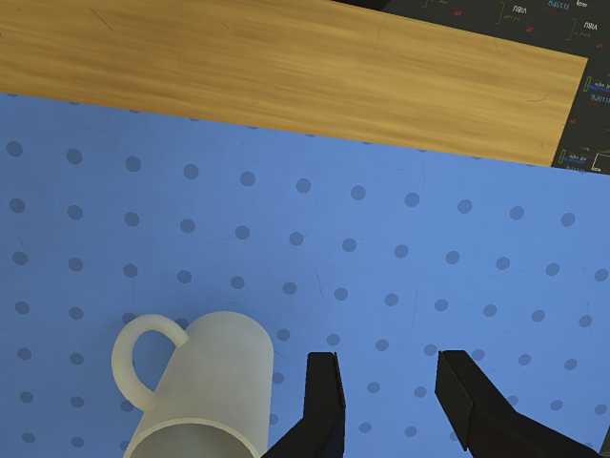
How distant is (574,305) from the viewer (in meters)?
0.31

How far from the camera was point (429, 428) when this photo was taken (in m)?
0.34

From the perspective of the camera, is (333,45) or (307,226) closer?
(333,45)

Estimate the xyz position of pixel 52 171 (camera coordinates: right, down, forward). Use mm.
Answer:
(-163, -37, 272)

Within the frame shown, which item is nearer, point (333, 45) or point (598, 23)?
point (333, 45)

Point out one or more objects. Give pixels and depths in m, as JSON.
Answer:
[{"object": "mug", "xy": [200, 388], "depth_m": 0.218}]

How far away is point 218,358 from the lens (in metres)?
0.25

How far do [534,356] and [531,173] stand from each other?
0.14m

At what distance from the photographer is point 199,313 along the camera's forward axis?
0.30 m

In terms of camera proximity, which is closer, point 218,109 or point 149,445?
point 149,445

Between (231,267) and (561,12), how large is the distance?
1066 mm

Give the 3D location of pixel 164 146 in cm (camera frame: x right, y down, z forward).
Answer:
(-9.0, -5.3, 27.0)

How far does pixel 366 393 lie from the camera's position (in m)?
0.33

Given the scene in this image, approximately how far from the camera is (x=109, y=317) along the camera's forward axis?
30.1cm

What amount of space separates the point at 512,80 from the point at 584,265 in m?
0.14

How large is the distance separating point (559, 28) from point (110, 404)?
1.15m

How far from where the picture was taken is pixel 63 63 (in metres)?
0.26

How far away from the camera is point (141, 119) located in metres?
0.27
